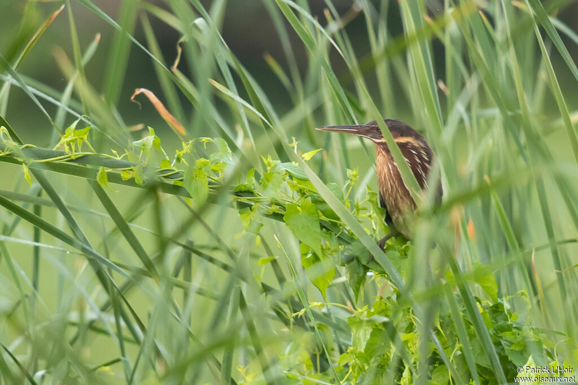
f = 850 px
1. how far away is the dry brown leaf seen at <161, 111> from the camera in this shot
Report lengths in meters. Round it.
1.2 m
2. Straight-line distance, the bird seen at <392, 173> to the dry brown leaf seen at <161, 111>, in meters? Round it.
0.4 m
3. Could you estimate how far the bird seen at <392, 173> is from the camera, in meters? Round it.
1.3 m
